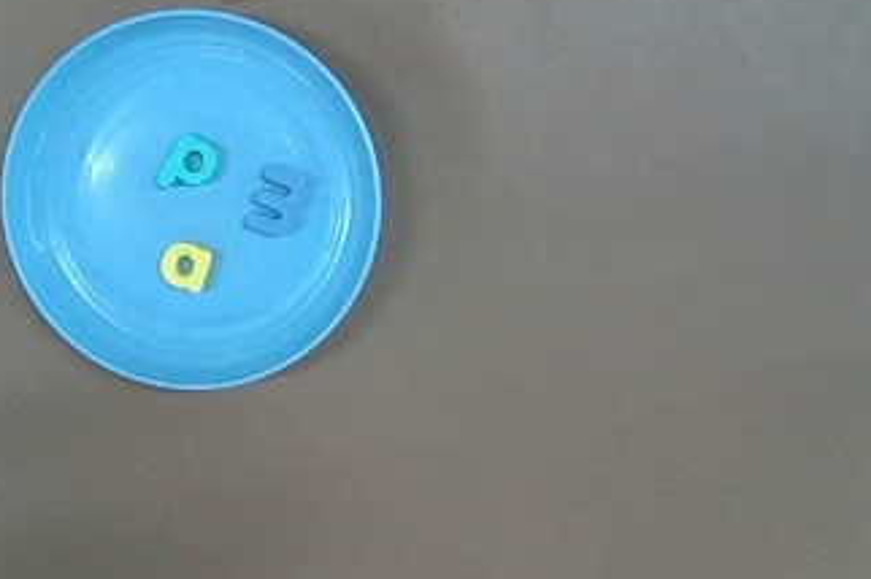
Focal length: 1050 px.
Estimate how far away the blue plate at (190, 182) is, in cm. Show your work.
Actual size ≈ 19.8 cm
Edges: (192, 12), (192, 388)
Apparent size = 388 − 12 = 376 px
Depth = focal length × actual size / apparent size = 1050 × 19.8 / 376 = 55.3 cm
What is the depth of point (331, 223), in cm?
56.6
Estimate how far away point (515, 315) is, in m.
0.580
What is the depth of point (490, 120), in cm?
56.8
